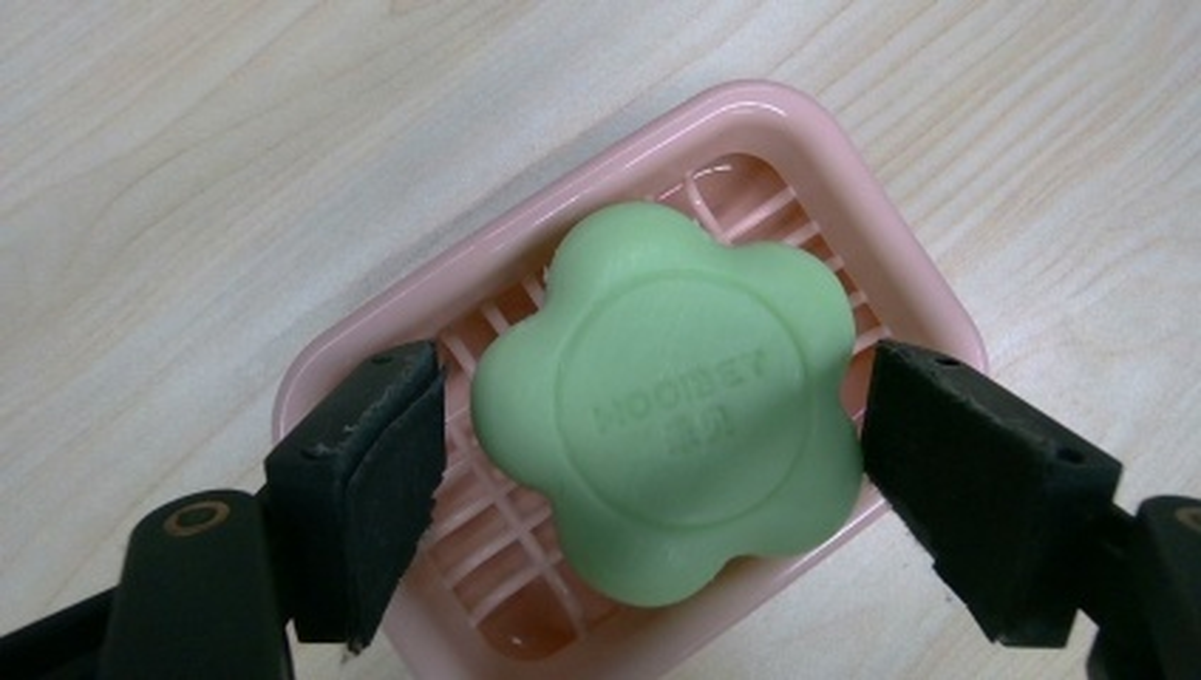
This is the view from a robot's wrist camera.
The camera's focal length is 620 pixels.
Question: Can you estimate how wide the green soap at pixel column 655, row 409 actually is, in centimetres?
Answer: It measures about 5.7 centimetres.

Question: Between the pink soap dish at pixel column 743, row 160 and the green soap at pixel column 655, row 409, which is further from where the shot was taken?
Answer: The pink soap dish, by depth.

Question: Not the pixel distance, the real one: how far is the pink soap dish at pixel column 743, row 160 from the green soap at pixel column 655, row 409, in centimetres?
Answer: ~7.1 centimetres

